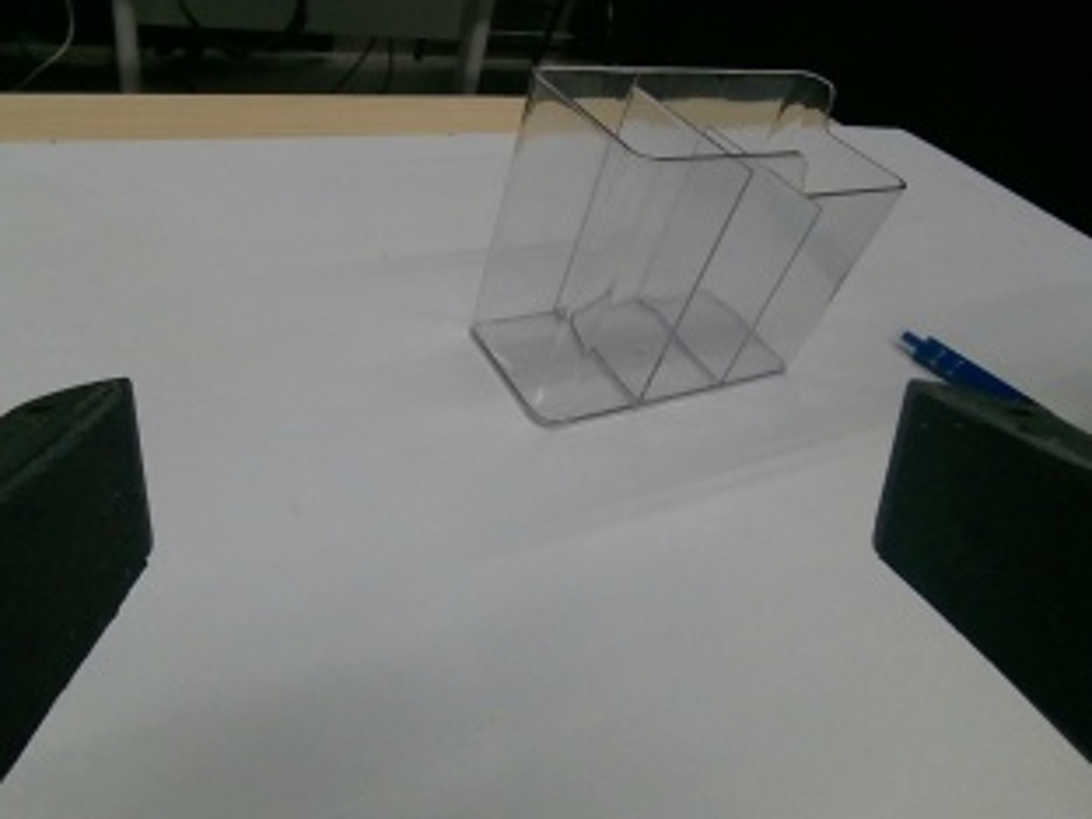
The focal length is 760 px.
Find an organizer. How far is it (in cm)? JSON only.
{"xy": [673, 243], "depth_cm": 22.3}
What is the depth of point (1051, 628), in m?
0.071
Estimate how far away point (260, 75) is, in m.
1.886
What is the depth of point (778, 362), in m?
0.308
